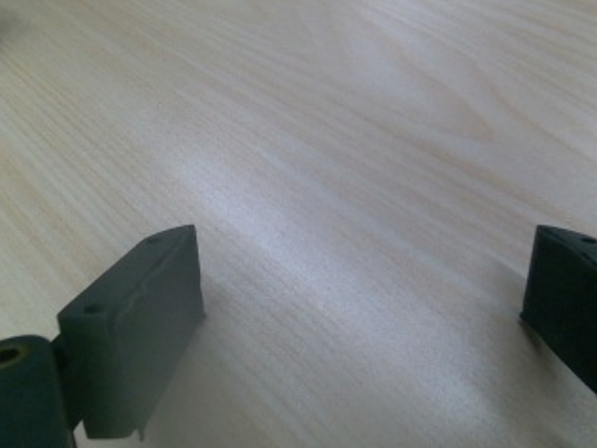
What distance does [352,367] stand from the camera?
94 millimetres

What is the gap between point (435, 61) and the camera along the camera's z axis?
14.1cm

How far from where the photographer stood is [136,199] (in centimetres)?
12.1

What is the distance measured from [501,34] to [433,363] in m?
0.12

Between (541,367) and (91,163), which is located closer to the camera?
(541,367)

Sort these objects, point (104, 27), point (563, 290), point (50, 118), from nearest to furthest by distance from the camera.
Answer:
1. point (563, 290)
2. point (50, 118)
3. point (104, 27)

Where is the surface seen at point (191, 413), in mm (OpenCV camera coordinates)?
(-24, 42, 92)

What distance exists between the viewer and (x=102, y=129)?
0.14m

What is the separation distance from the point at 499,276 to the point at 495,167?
0.116 feet

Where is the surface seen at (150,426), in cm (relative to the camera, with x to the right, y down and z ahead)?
(-3.2, 4.4, 9.2)

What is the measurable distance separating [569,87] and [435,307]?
0.307 feet

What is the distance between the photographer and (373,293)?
0.10 metres

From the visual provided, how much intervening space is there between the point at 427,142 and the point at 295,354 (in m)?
0.07

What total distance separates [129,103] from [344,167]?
0.08 meters

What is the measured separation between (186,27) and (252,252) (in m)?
0.10

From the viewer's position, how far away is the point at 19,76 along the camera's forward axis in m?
0.15

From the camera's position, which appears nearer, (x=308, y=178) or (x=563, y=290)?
(x=563, y=290)

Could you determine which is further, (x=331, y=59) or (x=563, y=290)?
(x=331, y=59)

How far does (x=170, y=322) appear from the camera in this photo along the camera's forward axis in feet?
0.25

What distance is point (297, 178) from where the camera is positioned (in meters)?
0.12

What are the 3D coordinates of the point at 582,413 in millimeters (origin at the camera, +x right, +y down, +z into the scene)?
(63, 42, 86)

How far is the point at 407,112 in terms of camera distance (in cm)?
13.0

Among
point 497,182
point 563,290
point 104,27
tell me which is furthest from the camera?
point 104,27
